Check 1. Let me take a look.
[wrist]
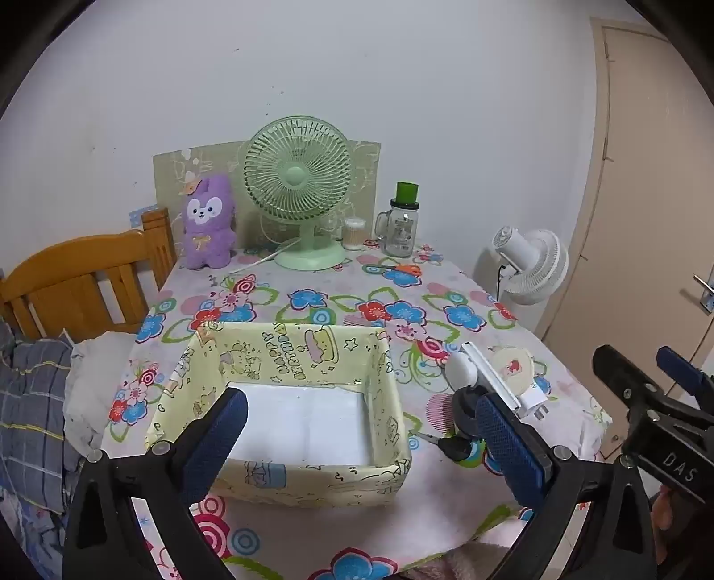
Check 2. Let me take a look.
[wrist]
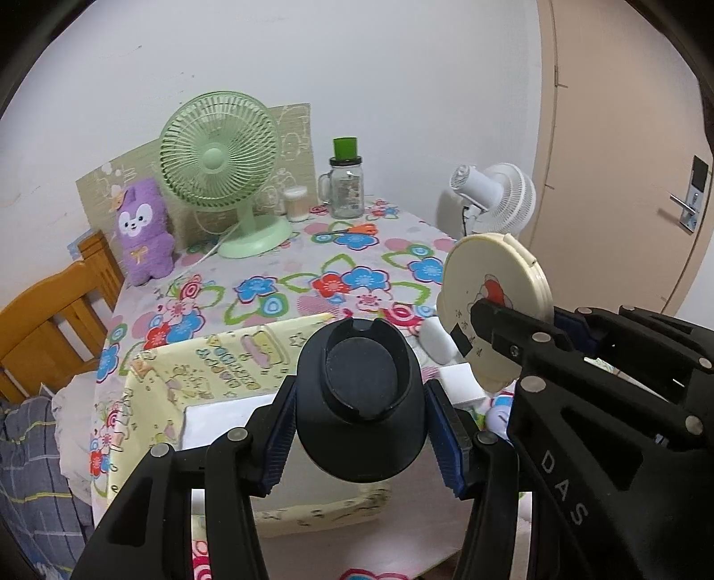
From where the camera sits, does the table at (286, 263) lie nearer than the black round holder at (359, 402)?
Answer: no
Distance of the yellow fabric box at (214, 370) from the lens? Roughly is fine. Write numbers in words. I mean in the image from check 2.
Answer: twenty-two centimetres
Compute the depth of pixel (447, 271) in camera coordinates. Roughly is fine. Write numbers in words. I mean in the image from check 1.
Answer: sixty-four centimetres
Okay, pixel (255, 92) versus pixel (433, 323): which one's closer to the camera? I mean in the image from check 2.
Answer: pixel (433, 323)
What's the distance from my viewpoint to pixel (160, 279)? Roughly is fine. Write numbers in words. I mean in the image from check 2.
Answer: forty-seven centimetres
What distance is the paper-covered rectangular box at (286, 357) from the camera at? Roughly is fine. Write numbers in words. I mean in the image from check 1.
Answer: twenty-eight centimetres
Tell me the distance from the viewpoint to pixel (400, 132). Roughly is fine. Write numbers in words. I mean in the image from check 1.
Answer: sixty-two centimetres
